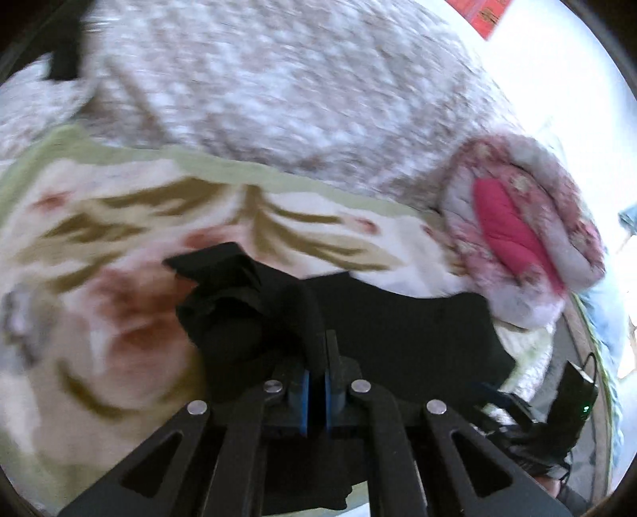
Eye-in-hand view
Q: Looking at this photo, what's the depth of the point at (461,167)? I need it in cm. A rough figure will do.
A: 50 centimeters
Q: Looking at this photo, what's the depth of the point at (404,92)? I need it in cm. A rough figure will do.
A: 36 centimeters
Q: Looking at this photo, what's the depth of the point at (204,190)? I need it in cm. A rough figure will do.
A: 31 centimeters
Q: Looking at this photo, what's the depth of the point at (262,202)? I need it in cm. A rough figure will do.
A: 34 centimeters
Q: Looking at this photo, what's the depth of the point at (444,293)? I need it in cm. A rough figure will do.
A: 38 centimeters
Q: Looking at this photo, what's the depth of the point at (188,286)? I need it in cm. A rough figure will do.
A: 21 centimeters
